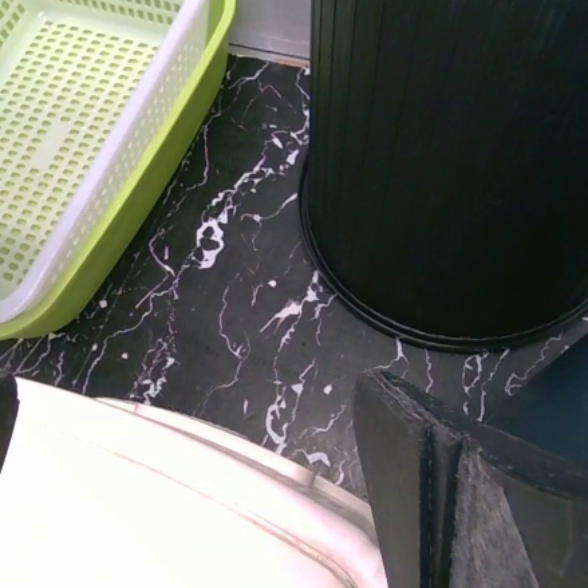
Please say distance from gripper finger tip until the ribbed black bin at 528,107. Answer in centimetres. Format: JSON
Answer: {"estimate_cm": 15.2}
